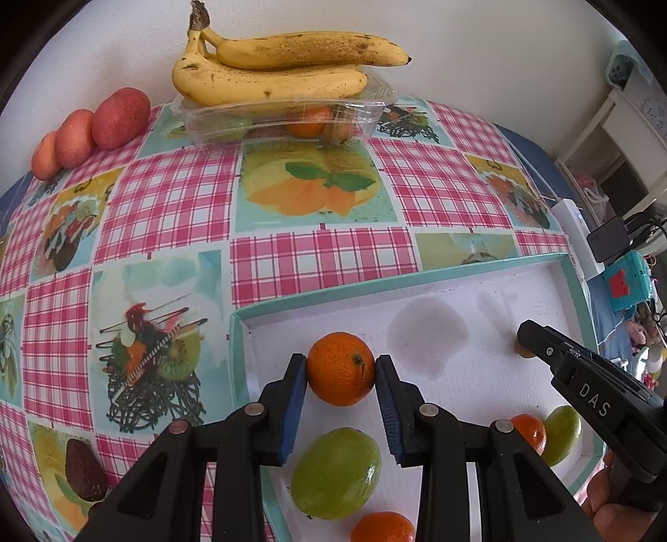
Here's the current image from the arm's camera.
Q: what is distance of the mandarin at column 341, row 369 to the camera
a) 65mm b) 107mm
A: b
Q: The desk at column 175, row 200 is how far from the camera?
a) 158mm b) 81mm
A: a
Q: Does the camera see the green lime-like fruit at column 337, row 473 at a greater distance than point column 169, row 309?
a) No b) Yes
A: a
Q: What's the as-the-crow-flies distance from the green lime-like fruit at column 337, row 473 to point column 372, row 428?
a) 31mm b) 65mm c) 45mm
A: c
